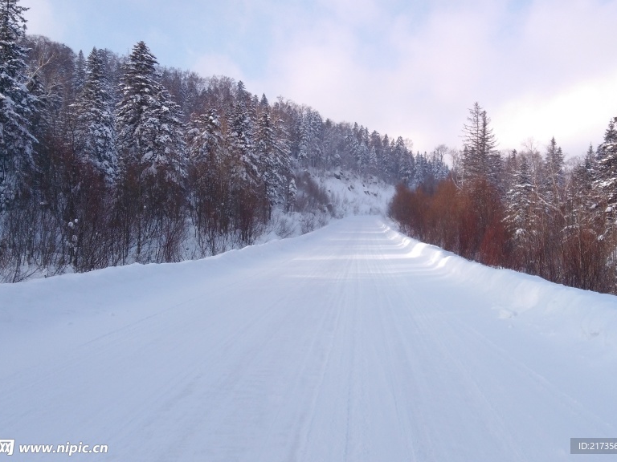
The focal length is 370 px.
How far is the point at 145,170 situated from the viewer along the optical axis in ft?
74.6

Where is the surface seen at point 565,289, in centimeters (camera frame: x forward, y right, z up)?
(623, 465, -107)

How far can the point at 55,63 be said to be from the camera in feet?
123

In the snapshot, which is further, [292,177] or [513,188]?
[292,177]

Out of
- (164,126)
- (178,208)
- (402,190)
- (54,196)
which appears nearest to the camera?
(54,196)

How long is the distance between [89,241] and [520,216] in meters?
24.8

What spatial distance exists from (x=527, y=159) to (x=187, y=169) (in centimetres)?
2918

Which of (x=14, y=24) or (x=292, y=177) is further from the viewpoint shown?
(x=292, y=177)

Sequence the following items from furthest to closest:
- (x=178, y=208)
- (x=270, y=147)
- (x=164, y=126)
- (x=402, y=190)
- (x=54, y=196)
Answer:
(x=402, y=190) → (x=270, y=147) → (x=164, y=126) → (x=178, y=208) → (x=54, y=196)

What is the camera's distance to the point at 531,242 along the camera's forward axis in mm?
15428

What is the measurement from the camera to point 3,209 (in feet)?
60.8

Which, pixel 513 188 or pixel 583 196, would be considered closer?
pixel 583 196

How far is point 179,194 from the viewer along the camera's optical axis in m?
20.5

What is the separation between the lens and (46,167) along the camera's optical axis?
54.0 feet

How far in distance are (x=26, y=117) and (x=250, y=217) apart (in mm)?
12953

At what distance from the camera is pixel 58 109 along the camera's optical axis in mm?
32009

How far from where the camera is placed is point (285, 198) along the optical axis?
53820 mm

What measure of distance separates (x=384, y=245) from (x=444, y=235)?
4.31 meters

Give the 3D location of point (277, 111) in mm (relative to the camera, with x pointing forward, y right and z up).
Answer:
(51566, -4006, 16466)

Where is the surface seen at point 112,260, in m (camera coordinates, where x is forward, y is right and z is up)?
(15.18, -7.41, -1.12)

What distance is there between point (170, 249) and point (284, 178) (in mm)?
35567

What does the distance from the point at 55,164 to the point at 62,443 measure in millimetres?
15460

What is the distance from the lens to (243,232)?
24991mm
